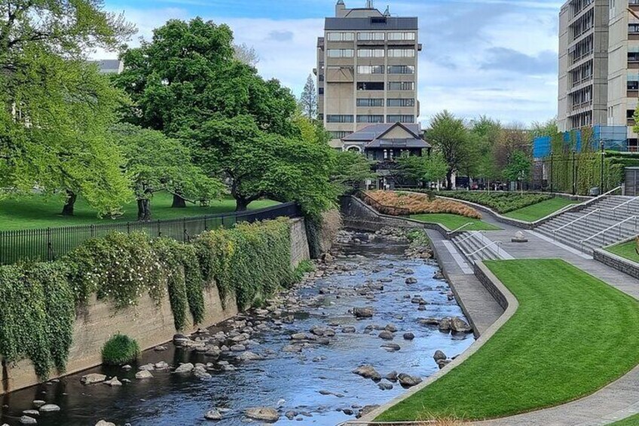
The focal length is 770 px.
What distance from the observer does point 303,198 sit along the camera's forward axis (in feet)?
157

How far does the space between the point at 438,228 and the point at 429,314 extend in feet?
108

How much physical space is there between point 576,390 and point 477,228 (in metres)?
41.5

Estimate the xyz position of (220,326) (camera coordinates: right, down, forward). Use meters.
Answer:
(-3.55, 4.05, 27.55)

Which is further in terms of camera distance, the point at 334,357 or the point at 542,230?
the point at 542,230

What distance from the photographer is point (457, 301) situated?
3133 cm

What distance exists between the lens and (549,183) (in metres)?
78.5

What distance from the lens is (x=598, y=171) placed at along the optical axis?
205ft

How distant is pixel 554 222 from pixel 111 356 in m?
37.0

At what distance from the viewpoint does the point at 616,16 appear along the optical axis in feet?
258

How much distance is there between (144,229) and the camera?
26.0 m

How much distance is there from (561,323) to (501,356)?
388cm

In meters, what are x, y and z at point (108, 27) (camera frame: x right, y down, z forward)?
(-6.53, -5.72, 23.73)

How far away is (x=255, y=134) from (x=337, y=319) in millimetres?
20295

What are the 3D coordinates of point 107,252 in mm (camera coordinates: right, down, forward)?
(-6087, 1146, 22062)

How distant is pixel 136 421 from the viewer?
1656cm

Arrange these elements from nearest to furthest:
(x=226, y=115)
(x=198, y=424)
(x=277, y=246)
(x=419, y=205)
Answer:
1. (x=198, y=424)
2. (x=277, y=246)
3. (x=226, y=115)
4. (x=419, y=205)

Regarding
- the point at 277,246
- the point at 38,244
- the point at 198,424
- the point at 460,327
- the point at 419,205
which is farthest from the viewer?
the point at 419,205

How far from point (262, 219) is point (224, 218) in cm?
612

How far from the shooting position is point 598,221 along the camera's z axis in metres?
45.6

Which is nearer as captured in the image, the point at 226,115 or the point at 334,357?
the point at 334,357

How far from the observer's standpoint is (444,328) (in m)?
26.2

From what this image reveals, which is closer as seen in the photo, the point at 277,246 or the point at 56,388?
the point at 56,388
